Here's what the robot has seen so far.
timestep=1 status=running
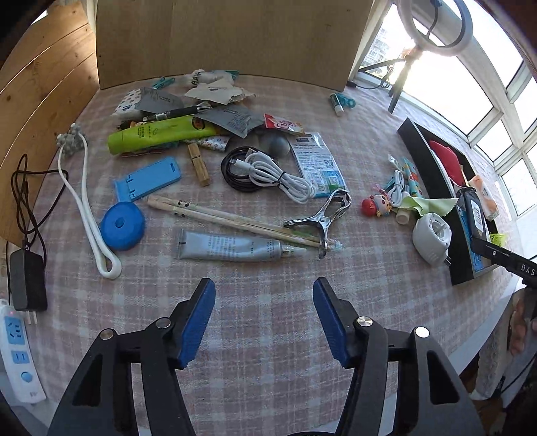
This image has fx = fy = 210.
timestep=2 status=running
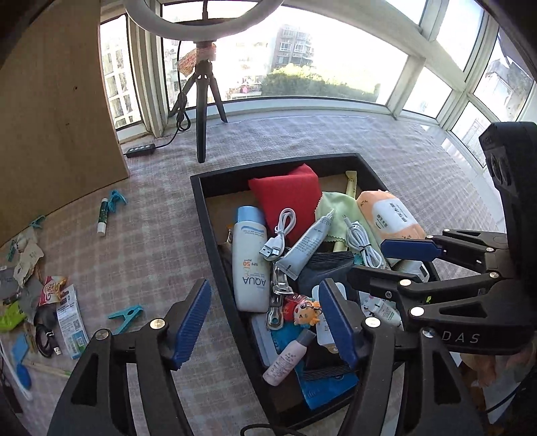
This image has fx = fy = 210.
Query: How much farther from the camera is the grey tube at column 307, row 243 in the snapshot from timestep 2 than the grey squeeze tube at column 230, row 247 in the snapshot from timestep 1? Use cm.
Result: 5.9 cm
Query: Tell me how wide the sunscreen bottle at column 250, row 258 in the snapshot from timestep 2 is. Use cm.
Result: 3.7 cm
